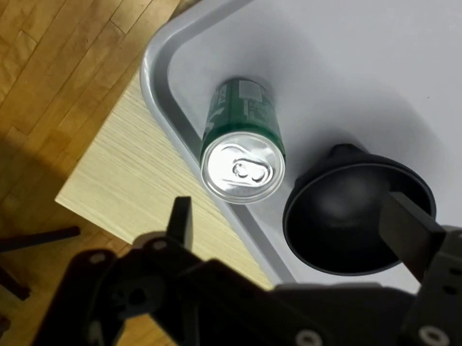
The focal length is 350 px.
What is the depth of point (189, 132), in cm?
32.3
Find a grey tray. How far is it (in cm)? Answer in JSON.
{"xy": [391, 75], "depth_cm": 28.9}
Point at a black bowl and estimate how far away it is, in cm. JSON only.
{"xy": [334, 204], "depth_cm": 33.8}
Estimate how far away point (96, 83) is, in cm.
107.2
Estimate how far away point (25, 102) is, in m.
1.121
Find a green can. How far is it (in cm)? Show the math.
Pixel: (242, 152)
Endpoints: (202, 142), (281, 139)
Apparent size = √((281 − 202)² + (142 − 139)²) = 79 px
Real size ≈ 4.9 cm
Depth = focal length × real size / apparent size = 350 × 4.9 / 79 = 21.7 cm
